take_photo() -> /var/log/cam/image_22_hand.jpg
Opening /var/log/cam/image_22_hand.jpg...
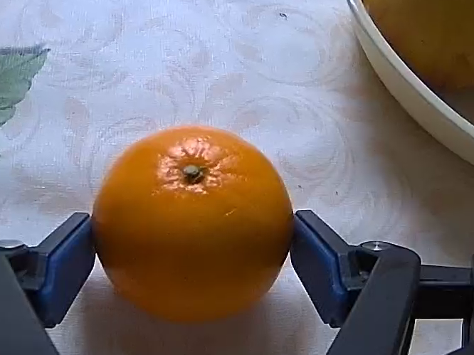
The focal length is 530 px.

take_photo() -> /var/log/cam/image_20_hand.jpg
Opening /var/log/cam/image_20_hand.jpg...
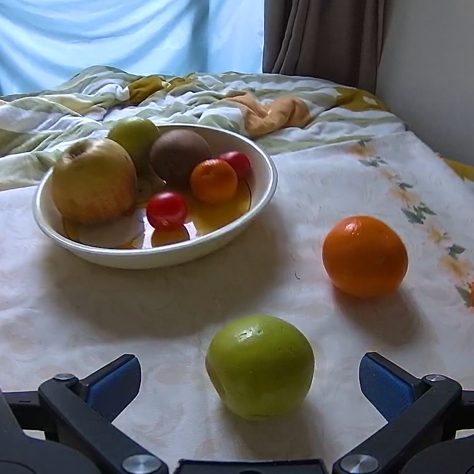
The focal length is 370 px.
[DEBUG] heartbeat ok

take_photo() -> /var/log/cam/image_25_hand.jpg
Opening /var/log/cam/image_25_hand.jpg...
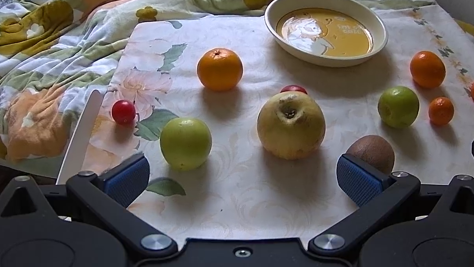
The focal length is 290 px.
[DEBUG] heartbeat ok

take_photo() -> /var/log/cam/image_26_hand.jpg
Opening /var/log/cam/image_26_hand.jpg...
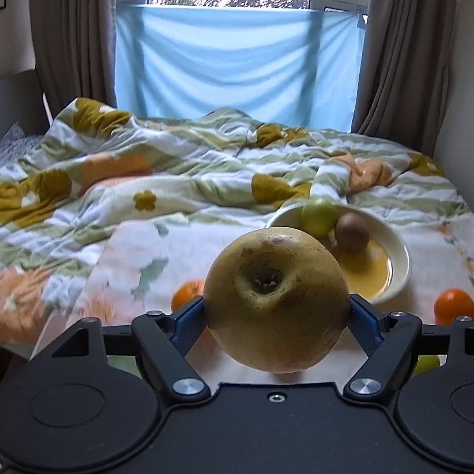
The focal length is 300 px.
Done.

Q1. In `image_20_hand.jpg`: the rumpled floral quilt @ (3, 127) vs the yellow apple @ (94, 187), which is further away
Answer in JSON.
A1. {"result": "rumpled floral quilt"}

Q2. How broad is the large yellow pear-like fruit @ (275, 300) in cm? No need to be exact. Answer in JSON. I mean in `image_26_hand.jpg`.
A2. {"result_cm": 6}

